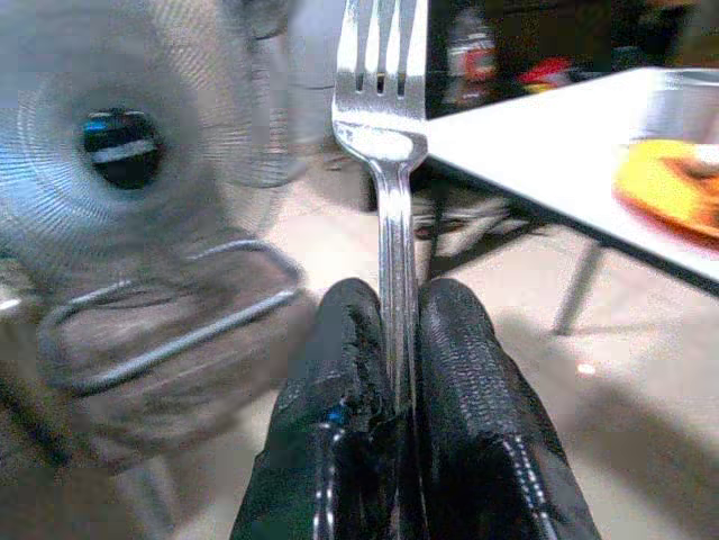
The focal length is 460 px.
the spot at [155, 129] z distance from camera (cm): 59
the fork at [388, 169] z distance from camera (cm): 12
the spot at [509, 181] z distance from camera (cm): 51
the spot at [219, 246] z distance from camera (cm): 76
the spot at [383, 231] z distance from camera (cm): 10
